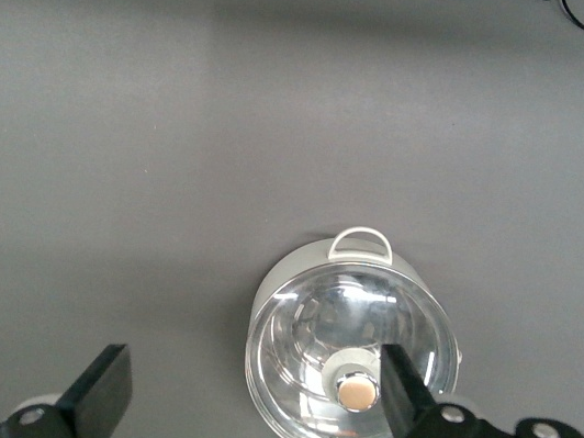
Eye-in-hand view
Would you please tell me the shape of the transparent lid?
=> Round
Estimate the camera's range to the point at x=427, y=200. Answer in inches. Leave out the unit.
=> 23.2
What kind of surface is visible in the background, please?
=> A plain grey surface
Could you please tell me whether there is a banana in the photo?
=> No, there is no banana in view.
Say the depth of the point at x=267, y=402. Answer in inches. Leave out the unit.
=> 19.4
